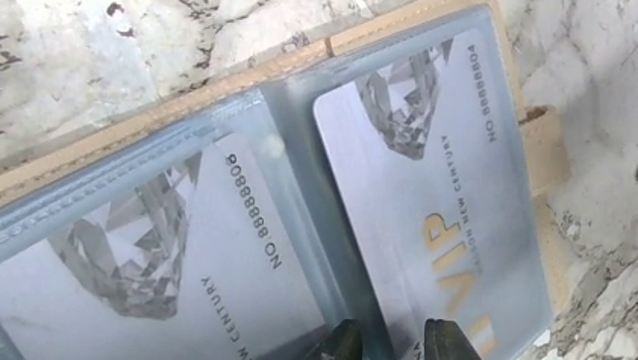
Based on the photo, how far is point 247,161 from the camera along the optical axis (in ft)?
0.422

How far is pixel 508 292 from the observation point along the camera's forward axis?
17.8cm

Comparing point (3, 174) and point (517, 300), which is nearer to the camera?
point (3, 174)

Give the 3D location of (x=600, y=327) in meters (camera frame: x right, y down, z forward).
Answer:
(0.104, 0.054, 0.226)

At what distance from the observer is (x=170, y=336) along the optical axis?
0.386 ft

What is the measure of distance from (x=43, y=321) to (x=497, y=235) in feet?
0.370

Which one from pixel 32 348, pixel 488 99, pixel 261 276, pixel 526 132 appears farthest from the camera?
pixel 526 132

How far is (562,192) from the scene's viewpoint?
207 millimetres

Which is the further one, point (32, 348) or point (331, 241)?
point (331, 241)

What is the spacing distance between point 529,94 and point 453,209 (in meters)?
0.056

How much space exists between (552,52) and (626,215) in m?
0.075

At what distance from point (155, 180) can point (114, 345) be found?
0.028 m

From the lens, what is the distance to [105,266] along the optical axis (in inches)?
4.38

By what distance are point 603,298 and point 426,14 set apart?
0.128m

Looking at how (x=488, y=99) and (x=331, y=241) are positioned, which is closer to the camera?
(x=331, y=241)

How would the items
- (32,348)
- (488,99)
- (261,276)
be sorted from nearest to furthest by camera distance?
1. (32,348)
2. (261,276)
3. (488,99)

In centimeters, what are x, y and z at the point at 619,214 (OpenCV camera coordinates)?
(11.0, 1.2, 22.9)

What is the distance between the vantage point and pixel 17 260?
0.104m

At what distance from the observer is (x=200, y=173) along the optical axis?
0.402 feet

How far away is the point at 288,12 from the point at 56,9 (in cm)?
4.5

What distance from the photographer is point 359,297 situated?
0.484ft

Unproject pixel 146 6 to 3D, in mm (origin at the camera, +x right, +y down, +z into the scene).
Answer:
(-30, -31, 128)

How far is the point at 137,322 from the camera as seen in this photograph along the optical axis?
0.374 feet
